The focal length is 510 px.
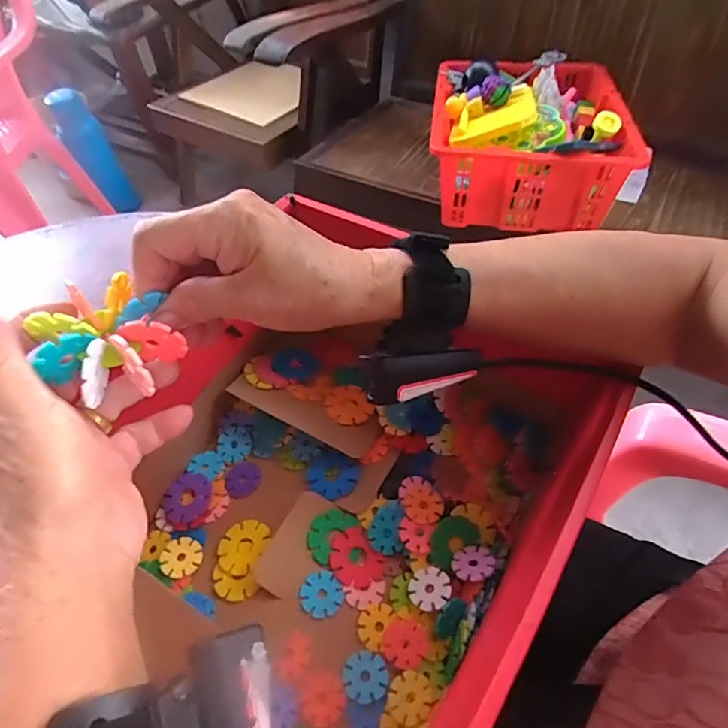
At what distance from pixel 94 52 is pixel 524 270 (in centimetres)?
186.5

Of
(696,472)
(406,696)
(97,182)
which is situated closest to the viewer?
(406,696)

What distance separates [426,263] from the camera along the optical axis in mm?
262

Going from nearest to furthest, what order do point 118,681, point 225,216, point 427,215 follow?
point 118,681
point 225,216
point 427,215

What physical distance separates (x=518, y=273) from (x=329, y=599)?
266mm

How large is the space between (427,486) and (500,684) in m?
0.21

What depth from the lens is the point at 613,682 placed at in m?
0.27

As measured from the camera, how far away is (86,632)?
0.17 meters

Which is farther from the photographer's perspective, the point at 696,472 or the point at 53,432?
the point at 696,472

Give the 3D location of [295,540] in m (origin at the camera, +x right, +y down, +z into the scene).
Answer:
(-0.052, 0.136, 0.390)

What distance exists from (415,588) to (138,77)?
146.6 centimetres

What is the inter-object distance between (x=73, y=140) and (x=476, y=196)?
1.13 meters

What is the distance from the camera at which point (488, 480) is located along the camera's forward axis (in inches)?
16.83

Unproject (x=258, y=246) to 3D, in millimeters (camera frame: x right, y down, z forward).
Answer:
(-48, -54, 235)

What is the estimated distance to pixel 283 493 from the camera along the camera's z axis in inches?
16.76

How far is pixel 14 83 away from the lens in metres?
1.17

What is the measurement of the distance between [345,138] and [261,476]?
37.92 inches

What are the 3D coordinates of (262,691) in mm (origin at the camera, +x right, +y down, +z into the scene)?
(-40, 131, 203)

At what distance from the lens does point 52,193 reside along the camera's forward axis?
1.60m

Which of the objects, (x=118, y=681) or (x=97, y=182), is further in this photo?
(x=97, y=182)

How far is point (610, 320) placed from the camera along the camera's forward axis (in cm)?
28.6

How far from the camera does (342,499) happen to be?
414mm

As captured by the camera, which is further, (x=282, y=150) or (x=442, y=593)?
(x=282, y=150)
